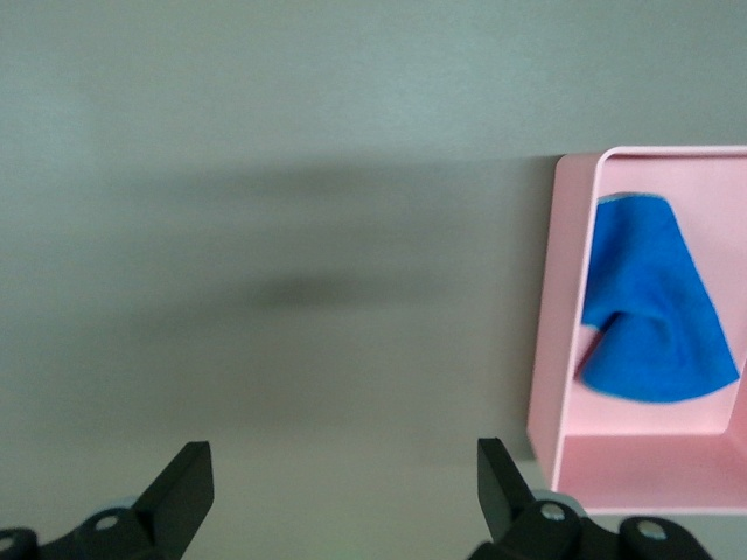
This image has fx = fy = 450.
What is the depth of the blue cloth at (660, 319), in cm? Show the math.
True size ≈ 19.6 cm
Endpoints: (660, 197), (660, 401)
Size in the image = 401 − 197 = 204 px
Depth = focal length × true size / size in the image = 450 × 19.6 / 204 = 43.2 cm
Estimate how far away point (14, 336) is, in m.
0.472
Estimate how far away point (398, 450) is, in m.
0.513
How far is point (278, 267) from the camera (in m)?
0.444
